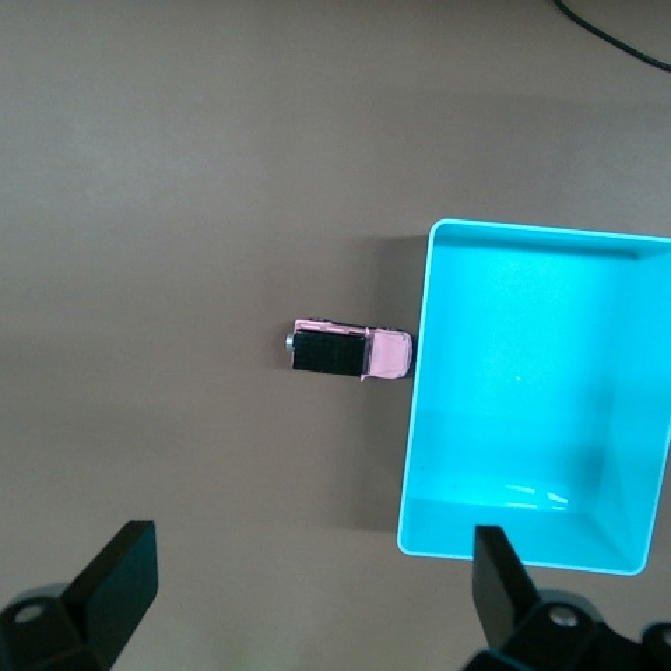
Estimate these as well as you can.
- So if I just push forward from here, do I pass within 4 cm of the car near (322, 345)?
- Yep.
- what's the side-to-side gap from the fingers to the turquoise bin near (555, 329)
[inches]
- To be in line with the turquoise bin near (555, 329), the fingertips should slide 9 in right.
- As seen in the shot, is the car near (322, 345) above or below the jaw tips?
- In the shot, the car near (322, 345) is above the jaw tips.
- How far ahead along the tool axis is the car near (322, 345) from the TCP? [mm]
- Projected onto the approach axis, the distance from the fingertips to the car near (322, 345) comes to 381 mm.
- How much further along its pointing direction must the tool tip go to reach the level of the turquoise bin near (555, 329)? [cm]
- The approach depth from the fingertips to the turquoise bin near (555, 329) is about 39 cm.
